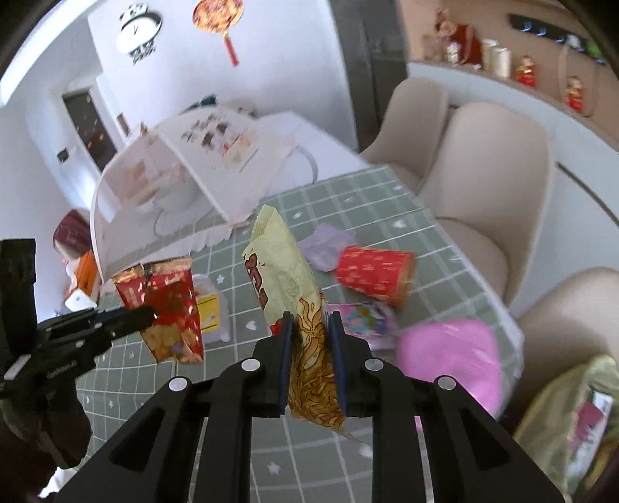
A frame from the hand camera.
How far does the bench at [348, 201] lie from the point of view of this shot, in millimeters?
about 423 mm
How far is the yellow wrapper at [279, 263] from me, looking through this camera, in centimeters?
about 13.9 cm
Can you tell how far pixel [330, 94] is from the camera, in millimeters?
about 1640 mm
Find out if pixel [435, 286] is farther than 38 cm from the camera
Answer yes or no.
no
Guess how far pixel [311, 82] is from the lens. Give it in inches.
about 60.6 in
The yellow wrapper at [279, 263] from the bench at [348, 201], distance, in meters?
about 0.316 m
